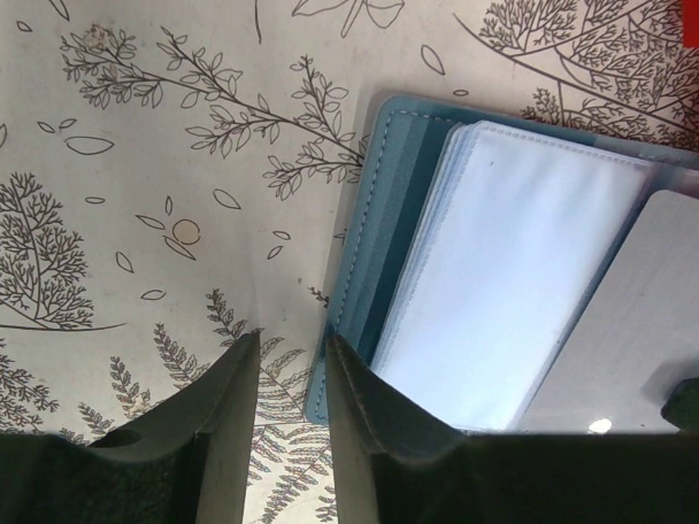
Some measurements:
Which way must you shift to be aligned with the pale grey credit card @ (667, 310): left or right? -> Right, judging by the image.
